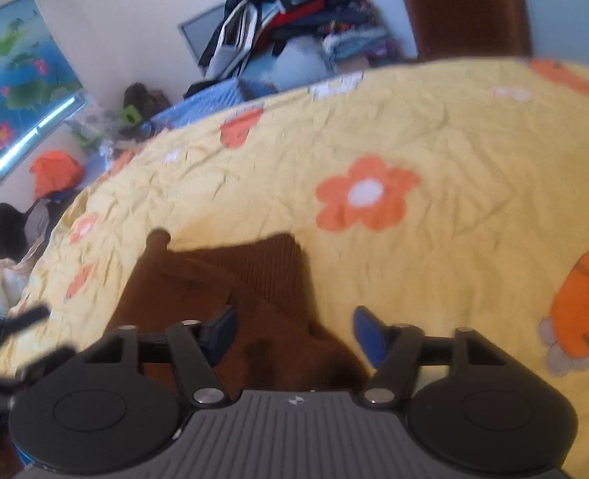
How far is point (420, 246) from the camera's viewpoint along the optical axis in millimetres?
192

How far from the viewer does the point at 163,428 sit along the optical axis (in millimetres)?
44

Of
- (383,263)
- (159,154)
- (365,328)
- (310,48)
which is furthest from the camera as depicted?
(310,48)

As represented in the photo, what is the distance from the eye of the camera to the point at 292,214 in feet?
0.891

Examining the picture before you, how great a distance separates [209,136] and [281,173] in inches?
10.80

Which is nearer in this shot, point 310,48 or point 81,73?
point 310,48

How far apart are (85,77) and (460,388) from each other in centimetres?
311.7

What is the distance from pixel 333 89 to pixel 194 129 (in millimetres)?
336

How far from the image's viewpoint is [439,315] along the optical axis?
0.506 ft

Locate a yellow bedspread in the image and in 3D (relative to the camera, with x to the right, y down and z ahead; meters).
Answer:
(474, 146), at (0.177, -0.092, 0.233)

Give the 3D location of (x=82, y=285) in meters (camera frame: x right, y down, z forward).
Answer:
(-0.326, 0.069, 0.352)

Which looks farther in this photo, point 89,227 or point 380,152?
point 89,227

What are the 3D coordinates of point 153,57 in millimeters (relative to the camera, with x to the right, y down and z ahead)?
(-1357, -1759, 2129)

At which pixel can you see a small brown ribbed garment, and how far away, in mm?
[260,278], 188 mm

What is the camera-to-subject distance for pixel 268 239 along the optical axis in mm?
217

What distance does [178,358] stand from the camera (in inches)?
2.75

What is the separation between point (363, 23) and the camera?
57.59 inches

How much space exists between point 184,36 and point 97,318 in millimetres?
2617

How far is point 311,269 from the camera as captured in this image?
0.715ft
